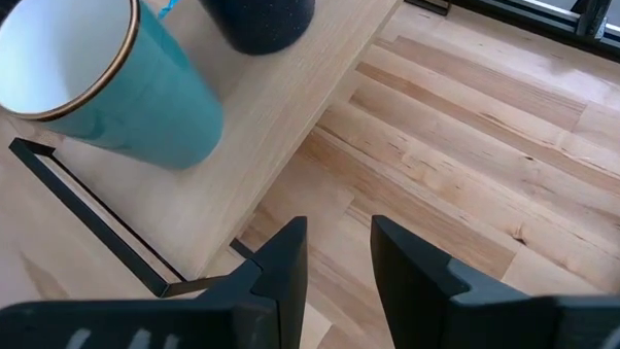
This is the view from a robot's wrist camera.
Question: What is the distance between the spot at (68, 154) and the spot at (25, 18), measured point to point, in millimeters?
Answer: 154

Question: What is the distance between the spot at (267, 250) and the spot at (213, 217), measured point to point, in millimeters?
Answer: 191

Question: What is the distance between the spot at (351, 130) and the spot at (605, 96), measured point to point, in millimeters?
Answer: 277

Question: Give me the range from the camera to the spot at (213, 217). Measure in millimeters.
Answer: 258

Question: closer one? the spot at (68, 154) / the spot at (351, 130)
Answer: spot at (68, 154)

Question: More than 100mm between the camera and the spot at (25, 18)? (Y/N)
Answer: Y.

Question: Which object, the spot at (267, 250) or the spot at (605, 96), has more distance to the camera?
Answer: spot at (605, 96)

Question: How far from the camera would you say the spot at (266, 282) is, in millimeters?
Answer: 64

